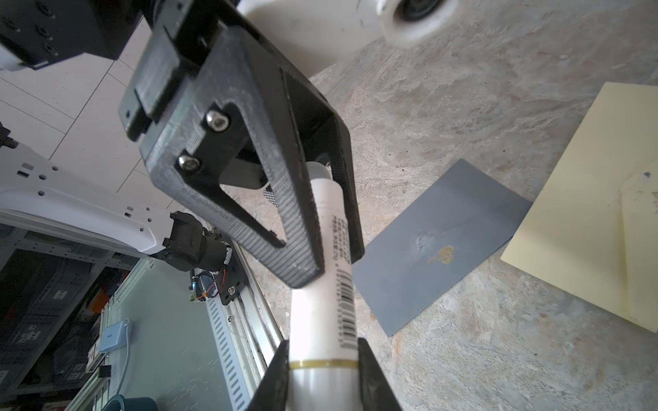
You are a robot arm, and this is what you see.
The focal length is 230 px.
In terms of depth, which comes first from the camera: the spot at pixel x=300, y=30 or the spot at pixel x=506, y=247?
a) the spot at pixel x=300, y=30
b) the spot at pixel x=506, y=247

a) the spot at pixel x=300, y=30

Which is the more distant of the spot at pixel x=218, y=210 and the spot at pixel x=397, y=370?
a) the spot at pixel x=397, y=370
b) the spot at pixel x=218, y=210

a) the spot at pixel x=397, y=370

how far the spot at pixel x=391, y=301 from the spot at pixel x=416, y=274
a) 4.7 centimetres
b) 9.7 centimetres

a) 4.7 centimetres

What's the length of the vector from the spot at pixel x=218, y=210 to the spot at pixel x=506, y=247?
a) 30.1 centimetres
b) 19.9 centimetres

a) 30.1 centimetres

